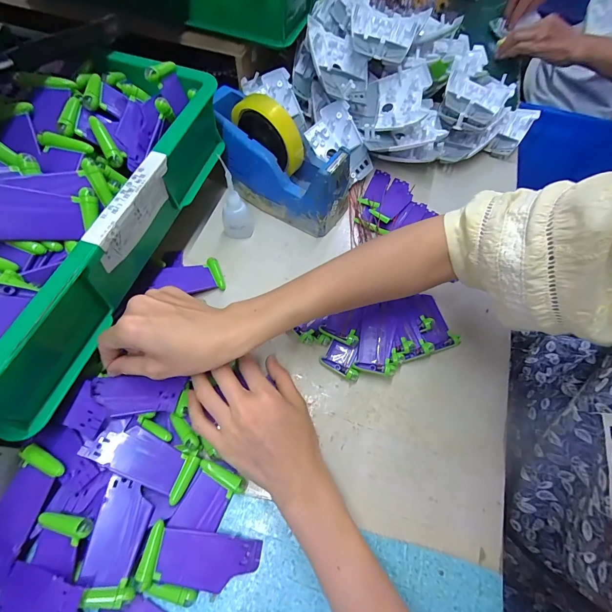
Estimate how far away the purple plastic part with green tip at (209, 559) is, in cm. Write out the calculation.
Edges: (145, 547), (257, 568)
True size ≈ 9.1 cm
Size in pixels = √((257 − 145)² + (568 − 547)²) = 114 px
Focal length ≈ 330 px
Distance from the camera = focal length × true size ÷ size in pixels = 330 × 9.1 ÷ 114 = 26.3 cm
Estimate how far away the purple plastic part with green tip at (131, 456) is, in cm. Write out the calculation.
Edges: (85, 441), (183, 495)
True size ≈ 9.5 cm
Size in pixels = √((183 − 85)² + (495 − 441)²) = 112 px
Distance from the camera = focal length × true size ÷ size in pixels = 330 × 9.5 ÷ 112 = 28.0 cm
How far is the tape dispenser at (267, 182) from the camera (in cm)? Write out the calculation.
Edges: (214, 115), (348, 192)
True size ≈ 19.5 cm
Size in pixels = √((348 − 214)² + (192 − 115)²) = 155 px
Distance from the camera = focal length × true size ÷ size in pixels = 330 × 19.5 ÷ 155 = 41.5 cm
